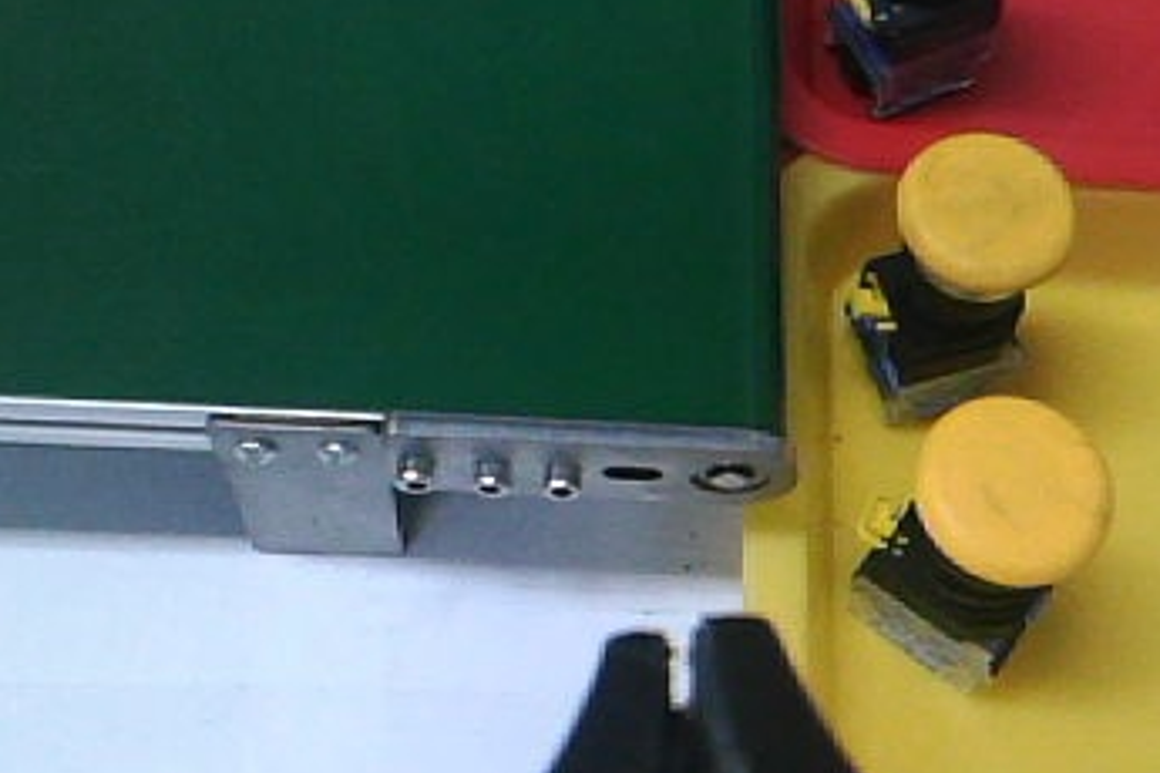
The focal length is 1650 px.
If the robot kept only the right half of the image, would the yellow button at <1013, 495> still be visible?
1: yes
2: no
1
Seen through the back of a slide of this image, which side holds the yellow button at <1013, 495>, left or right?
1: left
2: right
1
